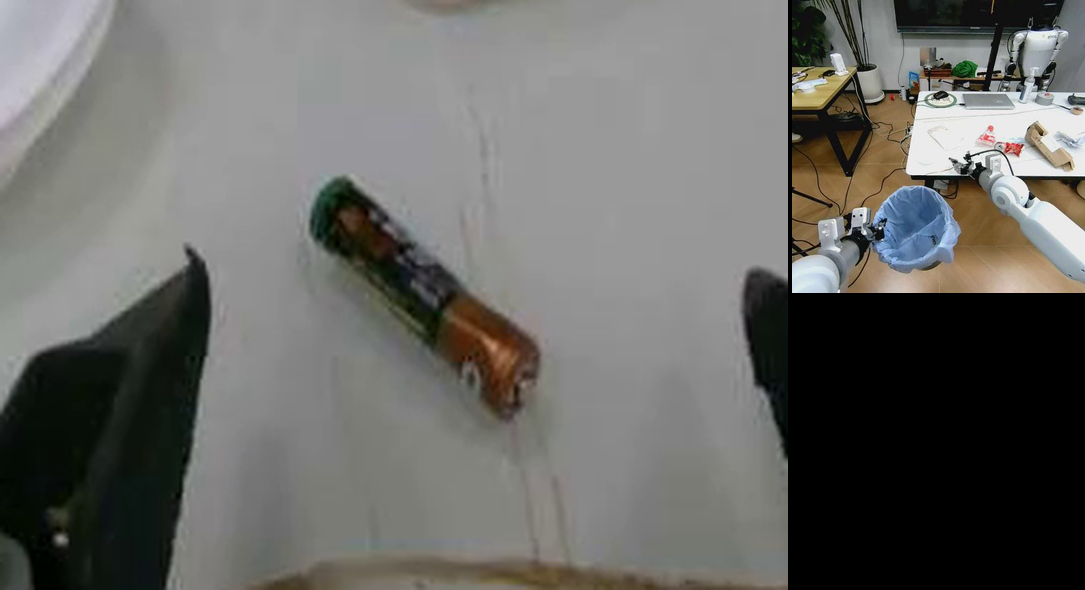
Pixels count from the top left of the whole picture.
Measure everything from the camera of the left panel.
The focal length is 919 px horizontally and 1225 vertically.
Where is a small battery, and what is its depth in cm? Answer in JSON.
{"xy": [426, 295], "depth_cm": 13.7}
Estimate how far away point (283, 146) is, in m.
0.171
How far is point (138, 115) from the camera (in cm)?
18.0
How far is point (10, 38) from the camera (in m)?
0.161
